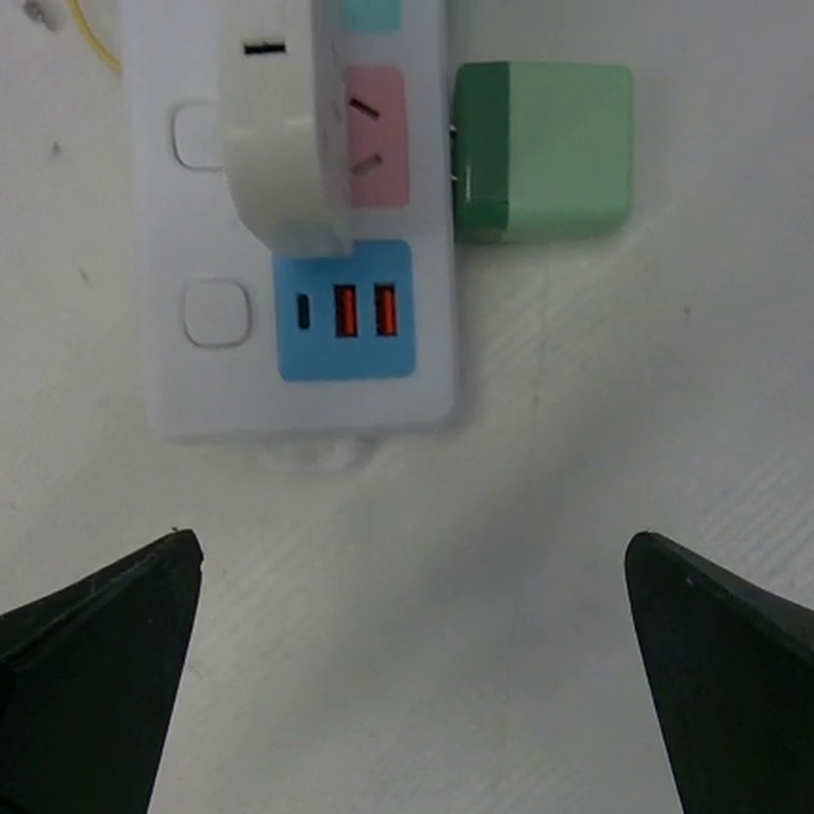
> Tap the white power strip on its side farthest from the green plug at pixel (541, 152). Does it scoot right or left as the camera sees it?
right
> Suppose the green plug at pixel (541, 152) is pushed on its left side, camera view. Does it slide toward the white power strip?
no
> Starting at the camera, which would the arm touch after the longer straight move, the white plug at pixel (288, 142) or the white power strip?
the white power strip
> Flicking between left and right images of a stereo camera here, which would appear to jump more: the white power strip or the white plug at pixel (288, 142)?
the white plug
